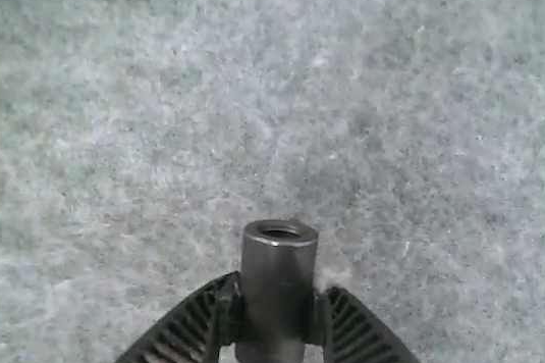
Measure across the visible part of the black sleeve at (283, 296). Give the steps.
True size ≈ 1.9 cm
Endpoints: (242, 294), (313, 298)
Apparent size = √((313 - 242)² + (298 - 294)²) = 71 px
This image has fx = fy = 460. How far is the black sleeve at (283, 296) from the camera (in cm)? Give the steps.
Depth = focal length × true size / apparent size = 460 × 1.9 / 71 = 12.3 cm
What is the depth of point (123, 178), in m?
0.139
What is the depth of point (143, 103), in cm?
14.0
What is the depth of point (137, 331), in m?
0.139
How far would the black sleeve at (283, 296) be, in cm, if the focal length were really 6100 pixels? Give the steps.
Depth = focal length × true size / apparent size = 6100 × 1.9 / 71 = 163.2 cm
